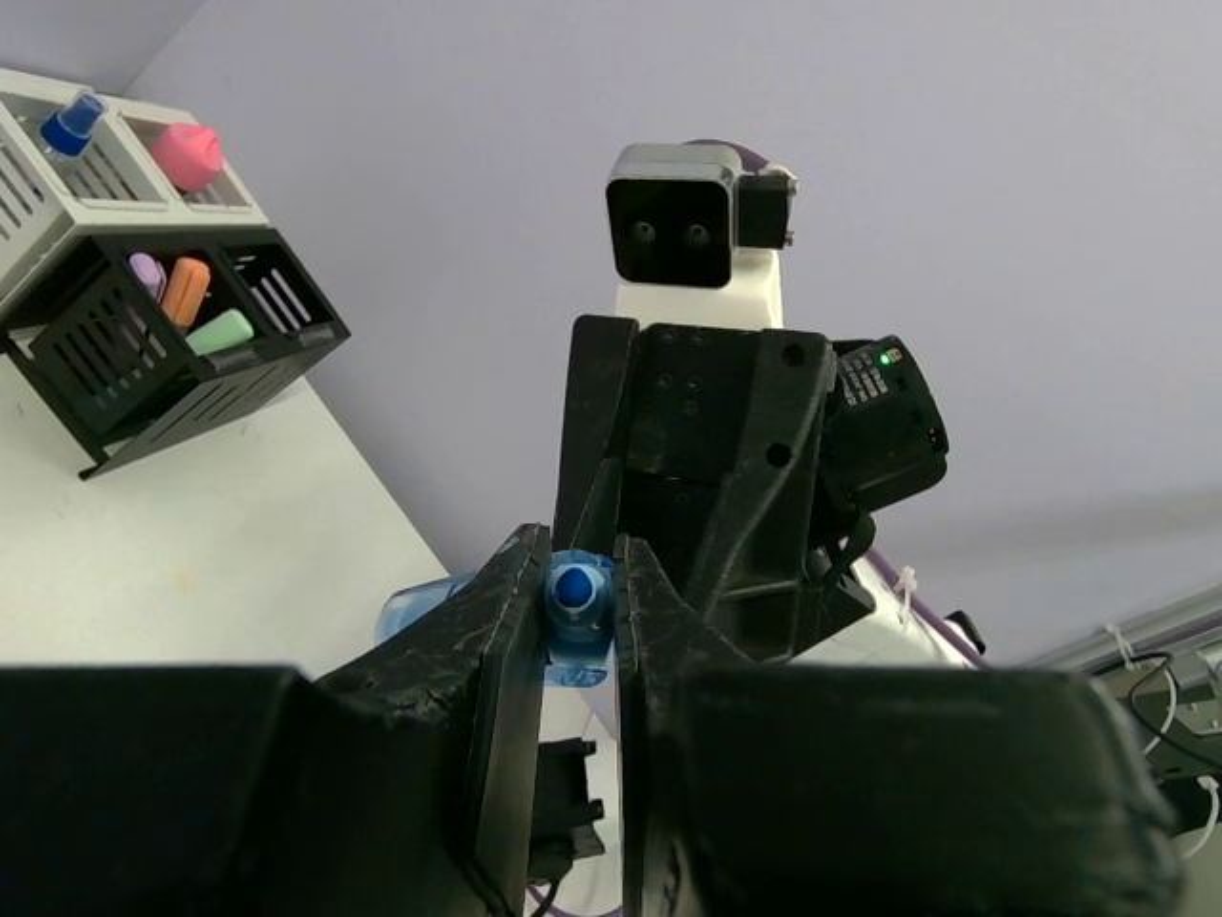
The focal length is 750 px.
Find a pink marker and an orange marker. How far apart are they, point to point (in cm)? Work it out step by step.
Pink marker: pixel (188, 153), depth ≈ 54.2 cm
Orange marker: pixel (188, 281), depth ≈ 51.0 cm
Gap in the image plane ≈ 10.3 cm
Depth gap = 54.2 - 51.0 = 3.2 cm
Total distance = √(gap in the image plane² + depth gap²) = √(10.3² + 3.2²) = 10.8 cm
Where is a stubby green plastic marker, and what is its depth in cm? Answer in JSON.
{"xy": [231, 329], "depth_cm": 51.8}
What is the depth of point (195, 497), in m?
0.58
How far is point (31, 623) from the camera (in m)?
0.43
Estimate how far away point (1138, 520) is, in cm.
69.6
